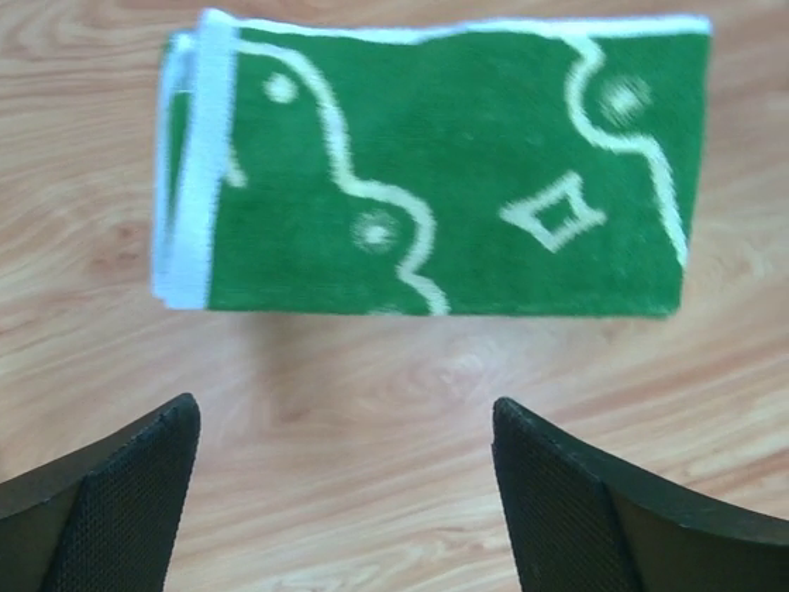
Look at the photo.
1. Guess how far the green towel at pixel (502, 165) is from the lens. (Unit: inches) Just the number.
9.8
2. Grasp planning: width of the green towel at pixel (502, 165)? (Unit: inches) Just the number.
5.1
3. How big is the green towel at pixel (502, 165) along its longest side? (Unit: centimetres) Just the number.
24.9
